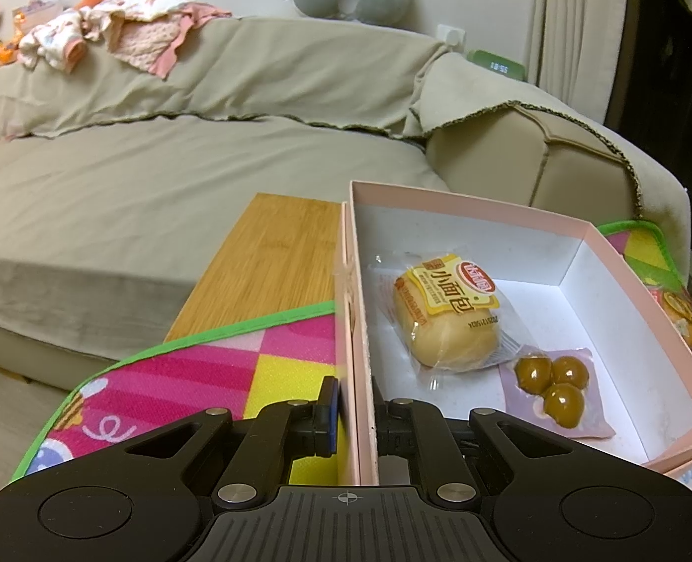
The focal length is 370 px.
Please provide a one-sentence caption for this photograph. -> A black gripper holds the edge of an open box containing packaged food in a domestic room.
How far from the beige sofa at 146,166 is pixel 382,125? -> approximately 55.0 cm
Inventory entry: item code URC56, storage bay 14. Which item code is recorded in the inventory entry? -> URC56
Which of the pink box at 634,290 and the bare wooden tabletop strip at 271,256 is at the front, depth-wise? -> the pink box
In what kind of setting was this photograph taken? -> A living room
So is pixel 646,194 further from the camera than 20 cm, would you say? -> yes
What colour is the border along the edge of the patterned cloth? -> The border of the patterned cloth is bright green.
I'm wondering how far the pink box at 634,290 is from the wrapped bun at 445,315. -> approximately 13.2 cm
